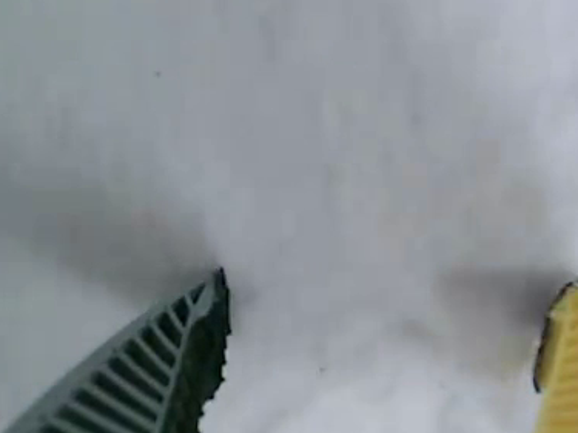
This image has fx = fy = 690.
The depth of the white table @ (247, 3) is 109 millimeters.
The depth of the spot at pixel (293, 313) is 128 millimeters.
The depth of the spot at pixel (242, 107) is 117 millimeters.
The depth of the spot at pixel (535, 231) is 122 millimeters.
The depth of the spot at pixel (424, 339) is 129 millimeters.
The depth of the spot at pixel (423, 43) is 109 millimeters.
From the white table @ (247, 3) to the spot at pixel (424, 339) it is 68 millimeters.
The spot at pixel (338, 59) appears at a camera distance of 110 millimeters.
